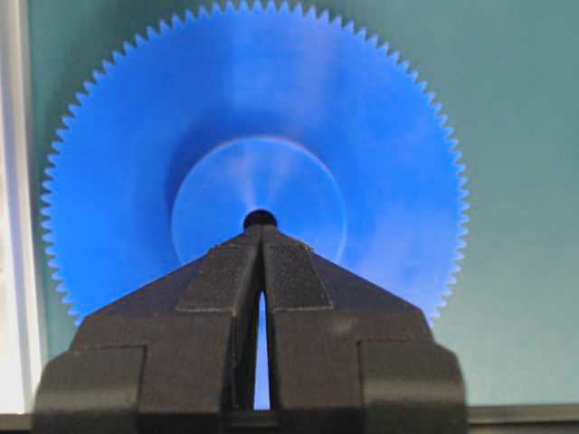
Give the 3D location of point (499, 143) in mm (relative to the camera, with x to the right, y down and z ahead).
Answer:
(88, -28, 229)

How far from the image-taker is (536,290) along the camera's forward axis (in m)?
0.240

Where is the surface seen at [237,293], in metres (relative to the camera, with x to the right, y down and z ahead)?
(-0.008, 0.015, 0.111)

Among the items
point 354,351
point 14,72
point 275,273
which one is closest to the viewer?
point 354,351

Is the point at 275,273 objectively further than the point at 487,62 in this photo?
No

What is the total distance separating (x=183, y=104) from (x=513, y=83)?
129mm

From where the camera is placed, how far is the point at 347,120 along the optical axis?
0.692 ft

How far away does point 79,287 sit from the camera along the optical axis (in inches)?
8.39

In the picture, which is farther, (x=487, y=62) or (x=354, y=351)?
(x=487, y=62)

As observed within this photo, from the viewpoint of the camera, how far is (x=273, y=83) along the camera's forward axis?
20.8cm

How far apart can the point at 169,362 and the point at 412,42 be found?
0.570ft

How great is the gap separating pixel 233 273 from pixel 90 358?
4.1cm

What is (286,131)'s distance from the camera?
0.689 feet

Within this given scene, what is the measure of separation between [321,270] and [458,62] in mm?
139

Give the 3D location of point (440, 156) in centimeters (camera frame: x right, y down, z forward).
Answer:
(6.0, -2.1, 21.5)

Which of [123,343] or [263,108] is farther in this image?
[263,108]

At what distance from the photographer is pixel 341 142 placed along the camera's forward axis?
212mm

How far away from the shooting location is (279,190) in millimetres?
203

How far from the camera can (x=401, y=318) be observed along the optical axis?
0.310ft

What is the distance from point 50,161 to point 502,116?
17.3 cm

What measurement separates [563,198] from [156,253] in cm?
16.4

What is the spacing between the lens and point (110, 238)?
21.1cm

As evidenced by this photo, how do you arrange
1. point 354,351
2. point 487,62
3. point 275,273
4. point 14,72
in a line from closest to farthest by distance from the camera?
point 354,351
point 275,273
point 14,72
point 487,62
